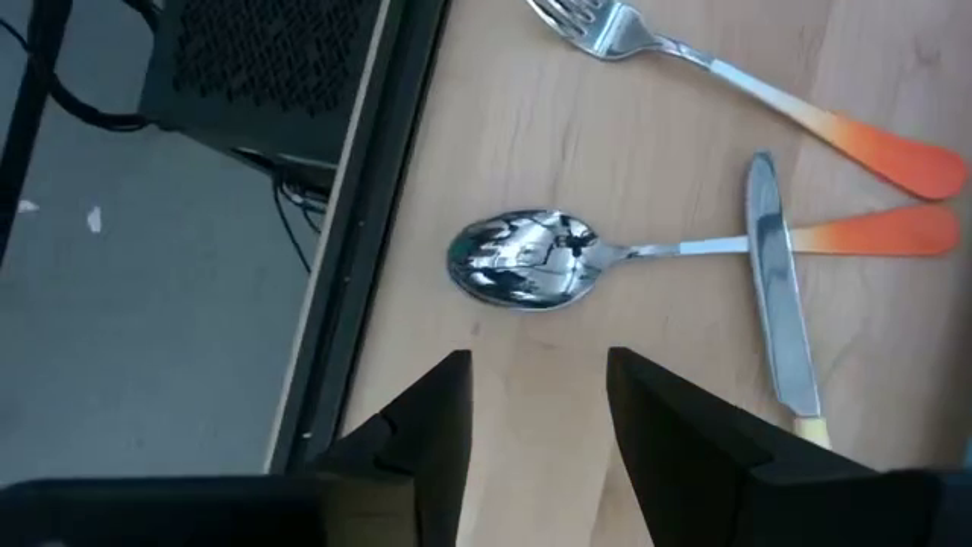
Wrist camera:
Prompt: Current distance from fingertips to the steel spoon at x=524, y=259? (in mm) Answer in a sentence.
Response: The steel spoon at x=524, y=259 sits 78 millimeters from the gripper's fingertips.

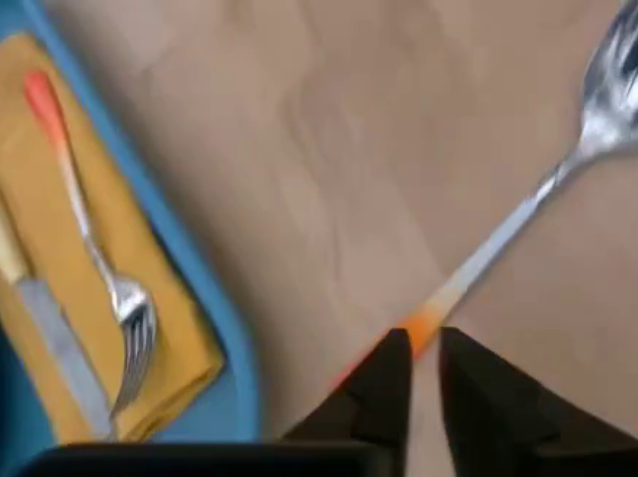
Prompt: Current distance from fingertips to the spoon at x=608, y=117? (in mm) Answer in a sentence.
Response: The spoon at x=608, y=117 sits 99 millimeters from the gripper's fingertips.

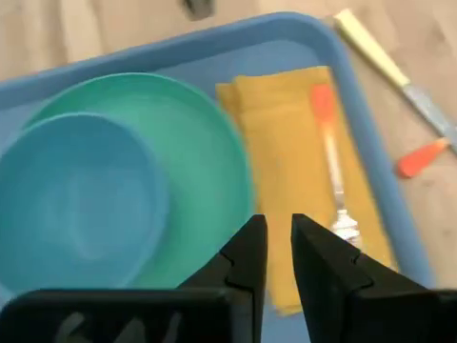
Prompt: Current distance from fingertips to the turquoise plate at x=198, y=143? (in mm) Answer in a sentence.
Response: The turquoise plate at x=198, y=143 sits 222 millimeters from the gripper's fingertips.

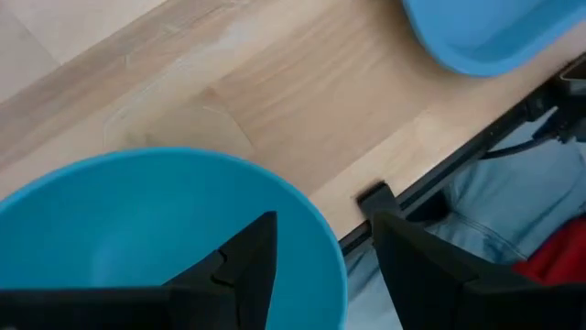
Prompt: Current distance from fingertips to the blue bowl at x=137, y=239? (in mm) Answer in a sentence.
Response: The blue bowl at x=137, y=239 sits 125 millimeters from the gripper's fingertips.

